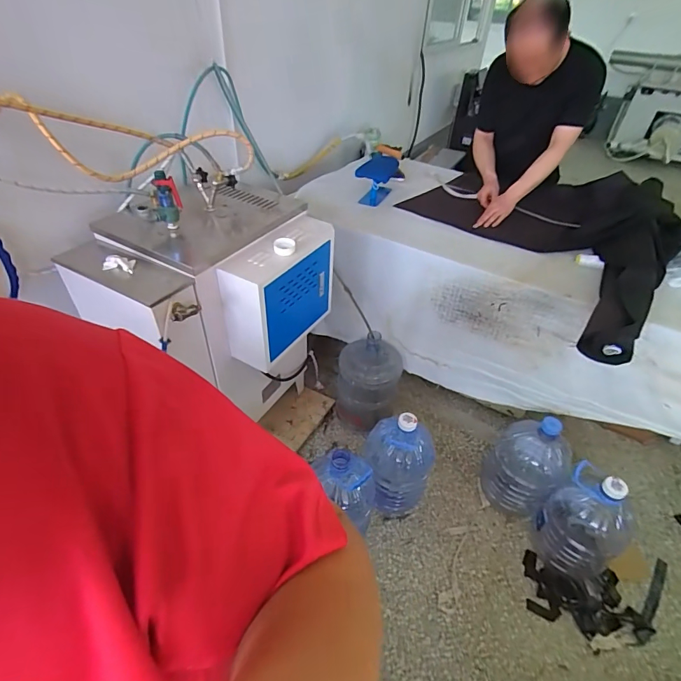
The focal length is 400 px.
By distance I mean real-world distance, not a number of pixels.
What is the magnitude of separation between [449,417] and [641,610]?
932 millimetres

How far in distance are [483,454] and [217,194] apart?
1.515m

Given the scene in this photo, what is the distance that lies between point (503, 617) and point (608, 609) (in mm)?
352

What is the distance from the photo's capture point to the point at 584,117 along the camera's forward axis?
160.4cm

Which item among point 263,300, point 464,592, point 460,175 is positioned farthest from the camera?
point 460,175

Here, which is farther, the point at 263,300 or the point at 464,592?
the point at 464,592

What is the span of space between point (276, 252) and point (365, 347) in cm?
64.2

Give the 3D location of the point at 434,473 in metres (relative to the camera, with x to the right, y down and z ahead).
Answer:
(0.396, 0.563, 1.682)

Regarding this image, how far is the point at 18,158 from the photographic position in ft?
3.332

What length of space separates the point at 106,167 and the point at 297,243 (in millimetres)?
560

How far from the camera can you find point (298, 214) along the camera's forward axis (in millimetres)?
1291

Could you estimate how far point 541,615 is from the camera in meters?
1.303

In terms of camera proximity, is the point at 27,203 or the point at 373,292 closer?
the point at 27,203

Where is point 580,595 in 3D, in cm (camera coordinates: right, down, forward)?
(80.9, 85.8, 134.2)

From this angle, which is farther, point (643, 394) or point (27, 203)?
point (643, 394)

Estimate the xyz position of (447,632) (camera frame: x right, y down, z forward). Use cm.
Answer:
(33.8, 92.8, 126.4)

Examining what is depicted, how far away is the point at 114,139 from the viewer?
1048mm

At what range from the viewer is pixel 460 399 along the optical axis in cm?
200.5

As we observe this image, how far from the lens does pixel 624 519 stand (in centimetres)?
118.2

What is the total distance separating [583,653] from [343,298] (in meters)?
1.388

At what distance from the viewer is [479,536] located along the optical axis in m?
1.506

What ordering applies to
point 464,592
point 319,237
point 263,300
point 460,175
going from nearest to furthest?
point 263,300, point 319,237, point 464,592, point 460,175

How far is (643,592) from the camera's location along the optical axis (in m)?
1.374
